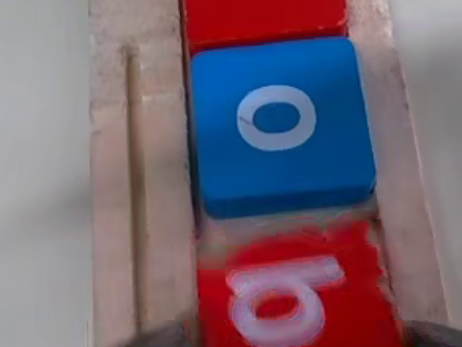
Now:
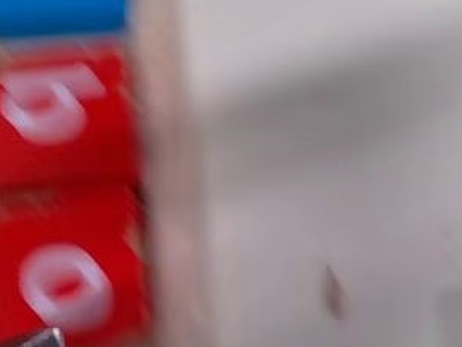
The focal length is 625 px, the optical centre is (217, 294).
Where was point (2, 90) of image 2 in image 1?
[238, 302]
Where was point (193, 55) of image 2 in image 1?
[450, 236]
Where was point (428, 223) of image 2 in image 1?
out of view
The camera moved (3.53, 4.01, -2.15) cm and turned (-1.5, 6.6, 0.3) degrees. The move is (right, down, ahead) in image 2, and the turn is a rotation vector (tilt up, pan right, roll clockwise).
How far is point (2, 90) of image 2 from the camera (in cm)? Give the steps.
Same point in image 1: (238, 302)
Lens distortion: small
Without the rotation = (238, 302) rotated by (1.5, -6.6, -0.3) degrees = (166, 286)
Disparity in y = 286 − 90 = 196 px
Pixels from centre = 286 − 294 = -8 px
Depth = (focal length × move down − pixels from centre × move ahead) / disparity = (625 × 4.01 − (-8) × (-2.15)) / 196 = (2506.25 − 17.2) / 196 = 2489.05 / 196 = 12.7 cm
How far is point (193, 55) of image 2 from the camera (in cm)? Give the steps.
Same point in image 1: (450, 236)
Lens distortion: small
Without the rotation = (450, 236) rotated by (1.5, -6.6, -0.3) degrees = (371, 221)
Disparity in x = 371 − 193 = 178 px
Pixels from centre = 371 − 217 = 154 px
Depth = (focal length × move right − pixels from centre × move ahead) / disparity = (625 × 3.53 − 154 × (-2.15)) / 178 = (2206.25 − (-331.1)) / 178 = 2537.35 / 178 = 14.3 cm
